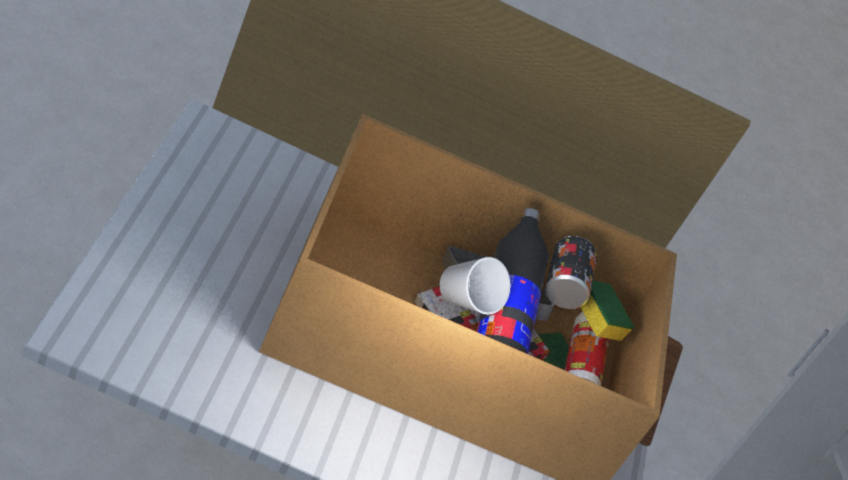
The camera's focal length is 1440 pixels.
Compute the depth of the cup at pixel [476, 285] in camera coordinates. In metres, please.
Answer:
about 2.33 metres
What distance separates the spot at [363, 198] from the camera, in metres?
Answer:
about 2.57 metres
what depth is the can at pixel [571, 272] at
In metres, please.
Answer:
about 2.37 metres
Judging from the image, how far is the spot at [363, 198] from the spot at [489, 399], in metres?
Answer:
about 0.49 metres
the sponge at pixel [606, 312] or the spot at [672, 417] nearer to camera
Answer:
the sponge at pixel [606, 312]
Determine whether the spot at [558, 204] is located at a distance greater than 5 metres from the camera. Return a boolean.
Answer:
false
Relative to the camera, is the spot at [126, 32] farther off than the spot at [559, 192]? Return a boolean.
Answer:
true
